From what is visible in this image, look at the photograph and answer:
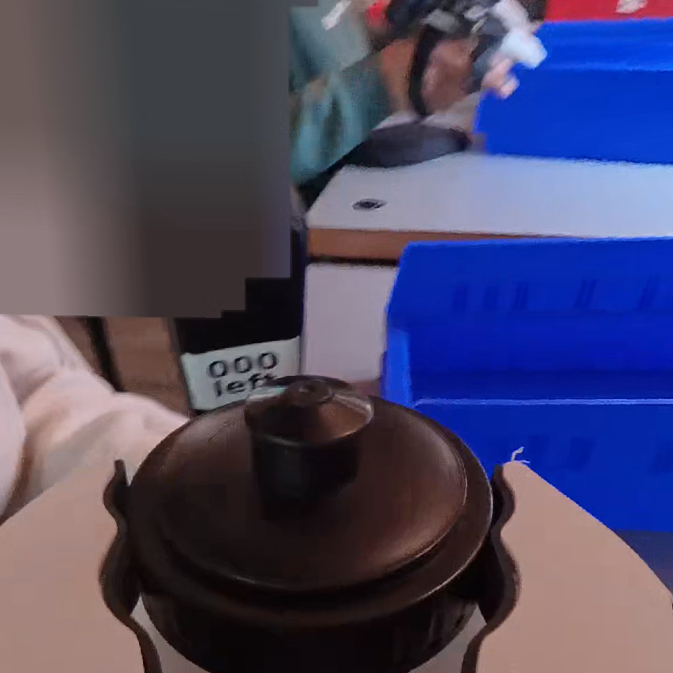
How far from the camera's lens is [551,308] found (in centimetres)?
52.1

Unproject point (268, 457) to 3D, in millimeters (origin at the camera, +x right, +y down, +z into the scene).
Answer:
(-11, 20, 104)

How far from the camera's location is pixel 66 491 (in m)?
0.106

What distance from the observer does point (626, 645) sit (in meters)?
0.076

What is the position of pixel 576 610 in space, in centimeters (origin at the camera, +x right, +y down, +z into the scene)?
(3.3, 3.8, 8.2)

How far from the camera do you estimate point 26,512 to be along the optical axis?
9.9cm

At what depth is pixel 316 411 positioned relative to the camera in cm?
10.6

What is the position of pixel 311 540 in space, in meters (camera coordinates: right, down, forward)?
(-0.004, 0.033, 0.098)

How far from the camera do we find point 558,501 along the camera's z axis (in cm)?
10.8

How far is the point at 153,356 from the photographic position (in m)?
1.952

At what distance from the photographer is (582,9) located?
182.4 cm

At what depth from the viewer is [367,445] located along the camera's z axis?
4.60 inches
